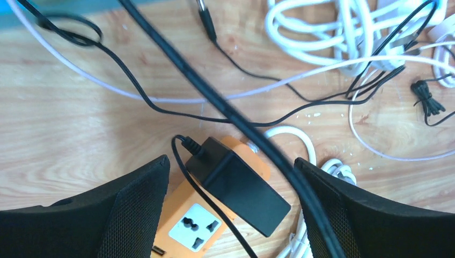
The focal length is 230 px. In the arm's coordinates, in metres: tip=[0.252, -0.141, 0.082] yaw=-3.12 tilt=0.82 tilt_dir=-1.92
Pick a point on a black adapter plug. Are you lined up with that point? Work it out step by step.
Black adapter plug: at (218, 169)
Spot straight below the gripper: (230, 160)
Offset right in the picture ≈ -0.009 m
Offset up in the picture ≈ -0.004 m
Picture right, in the arm's axes = (cos(yaw), sin(yaw)) = (cos(-3.12), sin(-3.12)) = (-1.000, -0.022)
Picture up, in the arm's axes = (-sin(yaw), cos(yaw)) = (0.022, -1.000)
Move = offset right * picture right + offset up * picture up = -0.009 * (-1.000, -0.022) + (-0.004) * (0.022, -1.000) = (0.009, 0.004) m
New position = tip + move = (0.252, -0.141) + (0.009, 0.004) = (0.261, -0.137) m
Distance to move = sqrt(0.009^2 + 0.004^2) = 0.010 m
Lined up (within 0.02 m)? 0.010 < 0.02, so yes
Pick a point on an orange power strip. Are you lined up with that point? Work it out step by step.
Orange power strip: at (184, 198)
Spot straight below the gripper: (230, 160)
Offset right in the picture ≈ -0.022 m
Offset up in the picture ≈ -0.042 m
Picture right, in the arm's axes = (cos(yaw), sin(yaw)) = (cos(-3.12), sin(-3.12)) = (-1.000, -0.022)
Picture up, in the arm's axes = (-sin(yaw), cos(yaw)) = (0.022, -1.000)
Move = offset right * picture right + offset up * picture up = -0.022 * (-1.000, -0.022) + (-0.042) * (0.022, -1.000) = (0.021, 0.042) m
New position = tip + move = (0.252, -0.141) + (0.021, 0.042) = (0.273, -0.099) m
Distance to move = sqrt(0.021^2 + 0.042^2) = 0.047 m
Lined up (within 0.02 m)? 0.047 >= 0.02, so no
